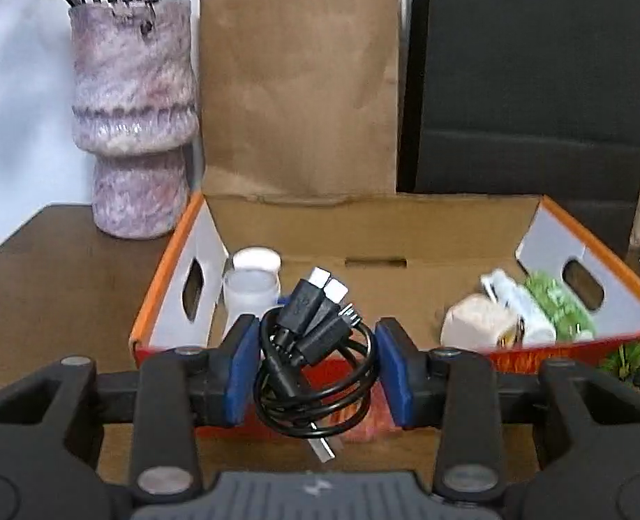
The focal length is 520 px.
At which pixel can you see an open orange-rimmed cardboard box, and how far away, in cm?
(176, 265), 35.2 cm

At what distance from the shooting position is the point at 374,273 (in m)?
0.485

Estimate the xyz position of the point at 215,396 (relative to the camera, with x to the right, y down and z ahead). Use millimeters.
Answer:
(-20, 27, 98)

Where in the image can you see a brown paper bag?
[299,84]

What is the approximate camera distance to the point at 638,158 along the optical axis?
0.471 meters

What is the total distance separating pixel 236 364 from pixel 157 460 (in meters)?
0.043

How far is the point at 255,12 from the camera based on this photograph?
48.3 centimetres

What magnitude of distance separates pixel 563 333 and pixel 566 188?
0.651 feet

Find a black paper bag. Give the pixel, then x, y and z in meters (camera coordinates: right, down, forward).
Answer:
(532, 70), at (0.204, -0.176, 0.442)

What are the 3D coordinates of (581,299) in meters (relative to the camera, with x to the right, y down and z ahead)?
(0.216, 0.038, 0.394)

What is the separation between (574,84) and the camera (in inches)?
17.50

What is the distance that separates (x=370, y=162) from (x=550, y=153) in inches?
7.26

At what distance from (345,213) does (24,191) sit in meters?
0.463

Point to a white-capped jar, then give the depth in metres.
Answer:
(253, 283), 0.421 metres

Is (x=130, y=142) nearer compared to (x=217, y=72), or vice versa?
(x=130, y=142)

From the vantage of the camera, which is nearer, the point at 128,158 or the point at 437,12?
the point at 437,12

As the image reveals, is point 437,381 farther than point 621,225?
No

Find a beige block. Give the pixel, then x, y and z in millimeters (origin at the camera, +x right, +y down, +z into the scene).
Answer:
(477, 324), at (109, 47, 352)

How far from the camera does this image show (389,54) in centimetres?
49.3

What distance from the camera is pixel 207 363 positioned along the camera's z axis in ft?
0.350

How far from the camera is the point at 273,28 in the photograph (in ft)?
1.590

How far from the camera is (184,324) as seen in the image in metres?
0.338
